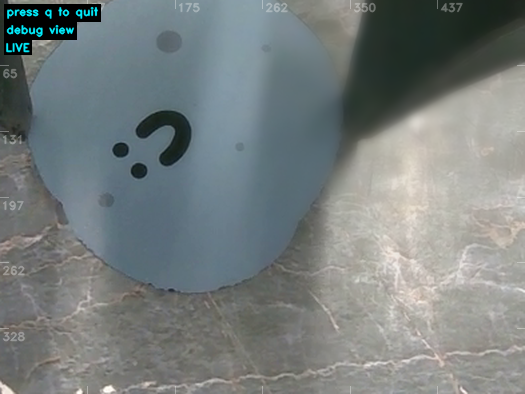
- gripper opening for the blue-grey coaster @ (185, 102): 8 cm
